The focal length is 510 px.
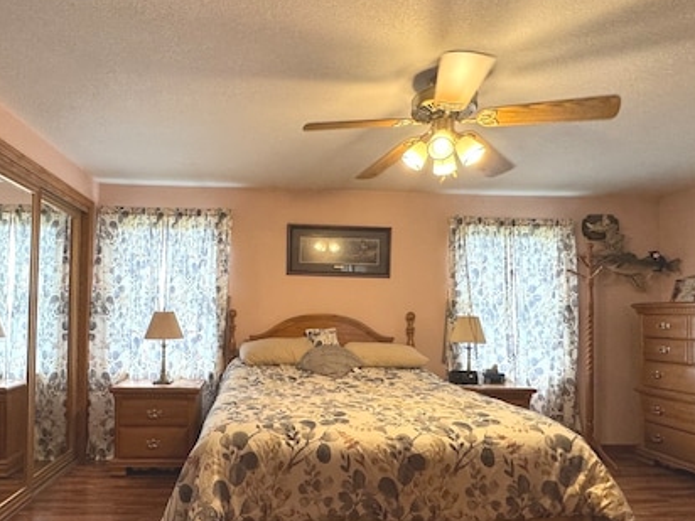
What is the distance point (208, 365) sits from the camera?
13.6 ft

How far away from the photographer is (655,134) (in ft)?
11.3

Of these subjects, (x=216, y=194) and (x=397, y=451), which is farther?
(x=216, y=194)

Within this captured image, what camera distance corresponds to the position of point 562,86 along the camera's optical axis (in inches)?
106

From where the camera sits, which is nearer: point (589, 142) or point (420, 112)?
point (420, 112)

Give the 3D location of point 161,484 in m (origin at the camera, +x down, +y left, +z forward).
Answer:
(1.60, 1.33, 3.38)

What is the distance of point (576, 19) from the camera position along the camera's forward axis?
6.93ft

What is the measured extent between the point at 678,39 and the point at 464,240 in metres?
2.49

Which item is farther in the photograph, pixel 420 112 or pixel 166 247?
pixel 166 247

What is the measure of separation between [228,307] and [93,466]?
167 centimetres

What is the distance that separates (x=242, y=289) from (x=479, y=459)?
2834 millimetres

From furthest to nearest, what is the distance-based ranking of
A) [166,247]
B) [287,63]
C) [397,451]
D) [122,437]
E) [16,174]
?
[166,247] > [122,437] > [16,174] > [287,63] > [397,451]

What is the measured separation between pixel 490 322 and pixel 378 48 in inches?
119

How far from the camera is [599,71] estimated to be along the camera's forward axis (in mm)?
2563

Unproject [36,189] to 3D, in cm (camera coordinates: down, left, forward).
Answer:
(-46, 200, 309)

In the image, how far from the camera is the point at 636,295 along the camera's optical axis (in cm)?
500

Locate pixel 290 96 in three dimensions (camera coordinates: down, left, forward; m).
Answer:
(-0.83, 0.30, 2.67)

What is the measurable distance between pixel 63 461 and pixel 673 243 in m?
5.46

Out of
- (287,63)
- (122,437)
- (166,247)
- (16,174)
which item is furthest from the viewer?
(166,247)

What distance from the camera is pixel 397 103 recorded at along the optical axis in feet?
9.18

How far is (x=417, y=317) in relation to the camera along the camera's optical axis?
4.60 meters

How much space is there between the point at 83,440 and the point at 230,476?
276 centimetres

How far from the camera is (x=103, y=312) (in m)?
4.00
